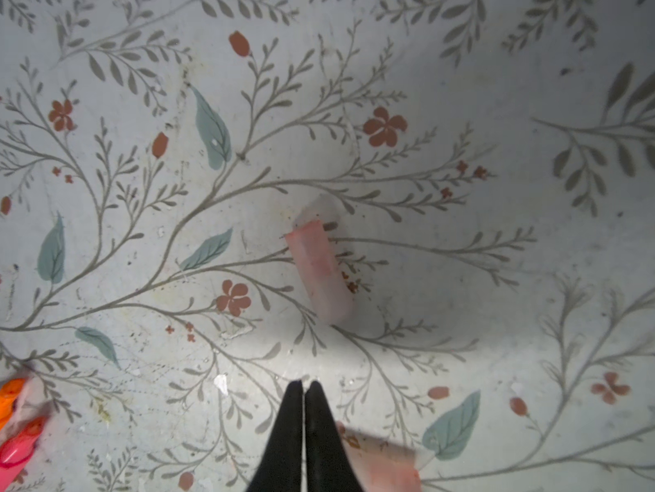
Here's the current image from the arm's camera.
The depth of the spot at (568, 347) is 11 cm.
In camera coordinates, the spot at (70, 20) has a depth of 10 cm.
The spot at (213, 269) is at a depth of 12 cm.
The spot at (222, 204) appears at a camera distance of 11 cm.
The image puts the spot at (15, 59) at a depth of 11 cm.
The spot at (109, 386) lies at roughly 13 cm from the camera.
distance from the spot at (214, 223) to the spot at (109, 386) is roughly 10 cm
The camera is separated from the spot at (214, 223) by 11 cm.
